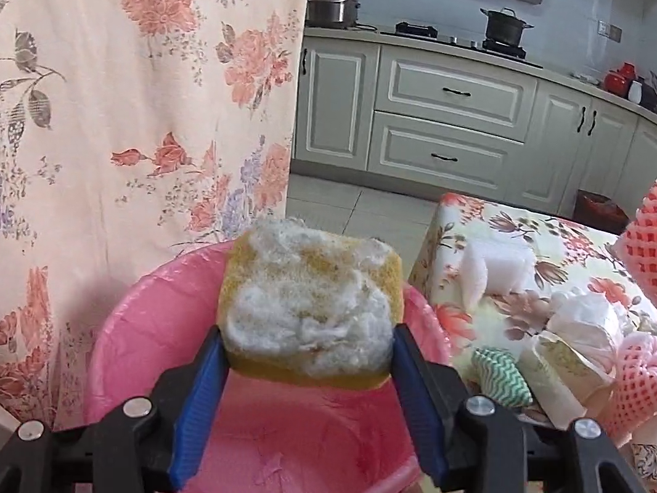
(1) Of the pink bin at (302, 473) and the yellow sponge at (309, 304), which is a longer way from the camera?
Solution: pink bin
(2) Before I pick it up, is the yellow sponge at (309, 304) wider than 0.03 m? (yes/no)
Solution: Yes.
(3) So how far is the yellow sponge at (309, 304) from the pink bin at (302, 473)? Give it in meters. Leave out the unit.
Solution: 0.213
